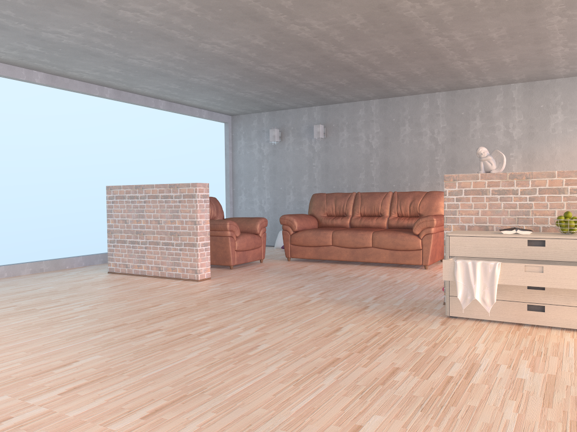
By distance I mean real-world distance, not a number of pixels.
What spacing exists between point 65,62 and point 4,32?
103cm

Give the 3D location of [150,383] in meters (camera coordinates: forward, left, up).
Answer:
(2.39, 0.66, -0.80)

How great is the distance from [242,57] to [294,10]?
58.2 inches

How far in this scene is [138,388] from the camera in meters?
2.32

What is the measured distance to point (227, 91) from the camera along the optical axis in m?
7.39

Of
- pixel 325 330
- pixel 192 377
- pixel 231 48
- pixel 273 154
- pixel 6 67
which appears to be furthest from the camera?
pixel 273 154

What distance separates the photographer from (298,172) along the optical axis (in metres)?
8.84

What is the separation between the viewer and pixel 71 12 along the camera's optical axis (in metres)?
4.22

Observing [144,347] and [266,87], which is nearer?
[144,347]

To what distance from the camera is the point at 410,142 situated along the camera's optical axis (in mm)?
7829

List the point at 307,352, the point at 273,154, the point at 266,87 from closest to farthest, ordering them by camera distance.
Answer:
1. the point at 307,352
2. the point at 266,87
3. the point at 273,154

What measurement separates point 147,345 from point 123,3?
9.00ft

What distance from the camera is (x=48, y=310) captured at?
13.1 feet

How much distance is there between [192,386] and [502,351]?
171 cm

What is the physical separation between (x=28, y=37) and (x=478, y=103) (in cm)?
585

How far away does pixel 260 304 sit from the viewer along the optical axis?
414 centimetres

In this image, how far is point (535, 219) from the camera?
3.70 metres

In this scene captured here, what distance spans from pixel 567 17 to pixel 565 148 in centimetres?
278

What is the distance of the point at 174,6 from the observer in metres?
4.11

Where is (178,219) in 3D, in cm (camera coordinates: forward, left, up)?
(545, 119, -3)

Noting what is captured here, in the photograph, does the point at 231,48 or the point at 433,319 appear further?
the point at 231,48

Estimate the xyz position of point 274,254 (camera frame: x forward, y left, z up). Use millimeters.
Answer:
(7883, 227, -609)

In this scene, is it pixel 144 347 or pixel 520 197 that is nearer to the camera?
pixel 144 347
